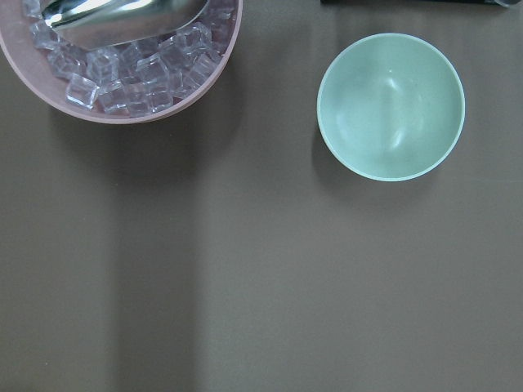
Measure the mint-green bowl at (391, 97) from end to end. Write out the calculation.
True size ≈ 13.5 cm
Opposite edges: (391, 33), (391, 180)
Size in pixels = 180 - 33 = 147 px
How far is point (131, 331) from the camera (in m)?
0.397
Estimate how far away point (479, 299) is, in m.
0.403
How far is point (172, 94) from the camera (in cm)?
34.6
